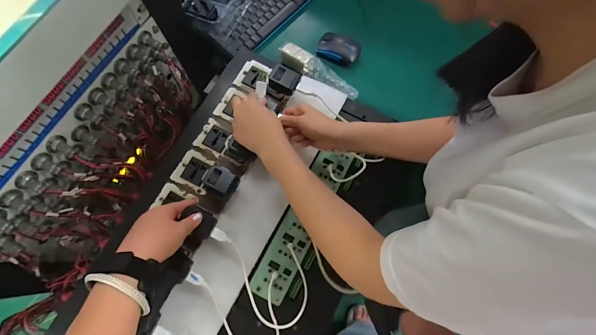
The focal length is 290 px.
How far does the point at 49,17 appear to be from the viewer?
1.069 ft

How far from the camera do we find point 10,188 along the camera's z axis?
431 millimetres

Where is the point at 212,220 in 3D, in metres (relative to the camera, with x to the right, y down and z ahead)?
(-0.131, 0.081, 0.439)

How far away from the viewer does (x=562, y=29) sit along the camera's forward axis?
172mm

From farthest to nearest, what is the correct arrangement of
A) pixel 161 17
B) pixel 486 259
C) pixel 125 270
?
pixel 161 17 → pixel 125 270 → pixel 486 259

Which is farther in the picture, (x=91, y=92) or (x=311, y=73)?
(x=311, y=73)

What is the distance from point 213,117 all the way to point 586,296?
515mm

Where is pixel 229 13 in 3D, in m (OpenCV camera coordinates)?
(-0.149, -0.333, 0.622)

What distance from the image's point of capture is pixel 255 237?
1.561 ft

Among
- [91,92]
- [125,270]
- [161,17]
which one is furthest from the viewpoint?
[161,17]

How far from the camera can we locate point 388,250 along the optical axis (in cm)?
25.3

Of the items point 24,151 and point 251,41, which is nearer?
point 24,151

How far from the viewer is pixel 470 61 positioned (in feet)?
1.003

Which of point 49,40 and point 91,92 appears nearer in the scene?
point 49,40

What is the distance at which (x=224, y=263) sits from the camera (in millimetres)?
466

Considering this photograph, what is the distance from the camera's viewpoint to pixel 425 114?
26.20 inches

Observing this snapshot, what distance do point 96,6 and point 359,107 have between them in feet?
1.401

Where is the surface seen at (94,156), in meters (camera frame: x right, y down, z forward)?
(-0.368, -0.020, 0.519)

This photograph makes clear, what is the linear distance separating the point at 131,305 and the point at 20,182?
0.316 metres

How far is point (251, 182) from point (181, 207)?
125mm

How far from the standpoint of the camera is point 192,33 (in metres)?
0.618

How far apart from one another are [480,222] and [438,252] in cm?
4.2

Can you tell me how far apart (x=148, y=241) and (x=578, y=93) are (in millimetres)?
387
